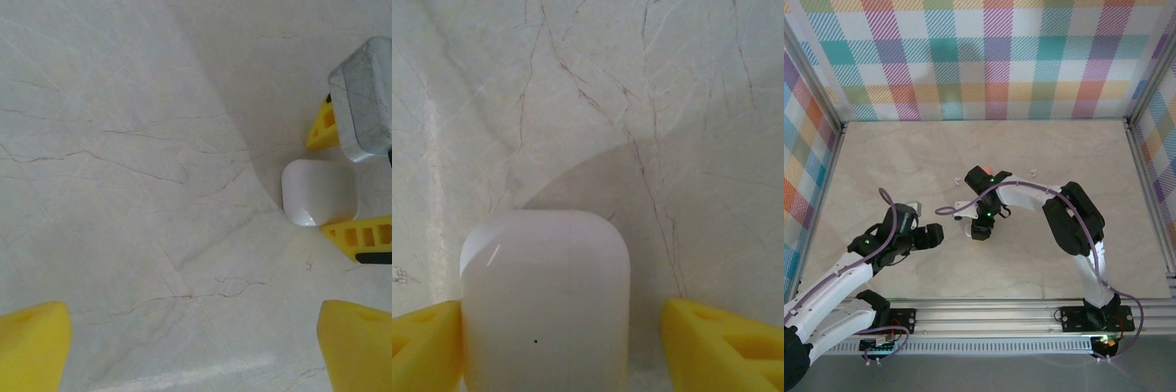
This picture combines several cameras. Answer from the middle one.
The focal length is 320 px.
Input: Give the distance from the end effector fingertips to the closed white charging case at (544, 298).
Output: ~2.0 cm
